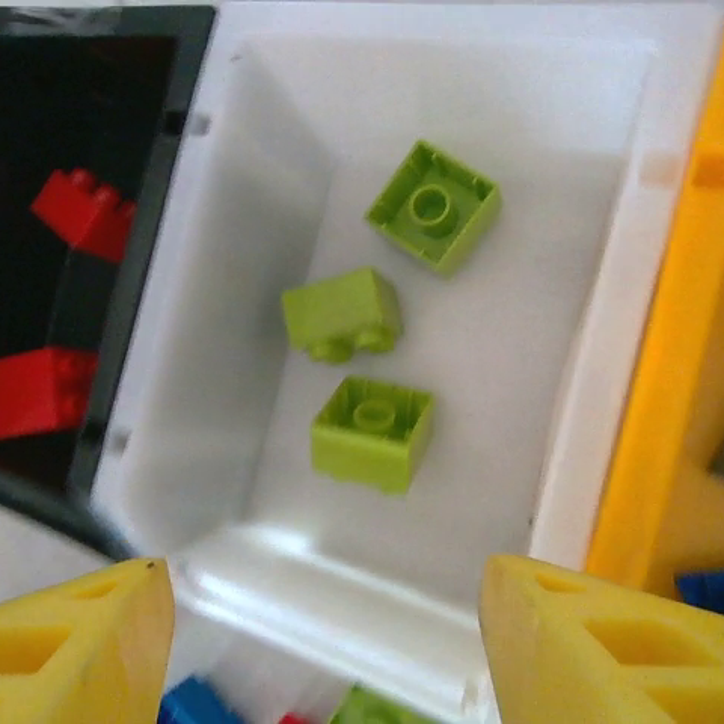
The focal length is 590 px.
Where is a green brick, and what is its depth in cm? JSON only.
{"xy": [436, 204], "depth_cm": 19.3}
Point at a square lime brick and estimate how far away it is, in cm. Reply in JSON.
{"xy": [373, 429], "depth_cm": 18.7}
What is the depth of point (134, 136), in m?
0.261
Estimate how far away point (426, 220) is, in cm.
19.5
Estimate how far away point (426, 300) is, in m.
0.211
